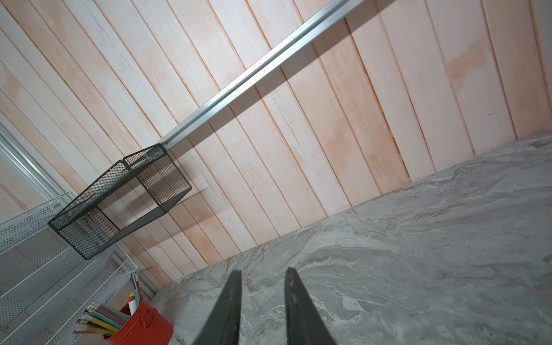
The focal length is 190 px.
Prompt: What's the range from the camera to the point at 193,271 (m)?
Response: 0.690 metres.

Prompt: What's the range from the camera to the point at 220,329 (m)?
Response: 0.061 metres.

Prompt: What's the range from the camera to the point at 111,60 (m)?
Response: 0.479 metres.

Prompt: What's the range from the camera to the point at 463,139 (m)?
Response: 0.403 metres.

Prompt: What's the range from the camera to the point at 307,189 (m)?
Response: 0.507 metres.

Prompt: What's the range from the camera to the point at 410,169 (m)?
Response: 0.444 metres.

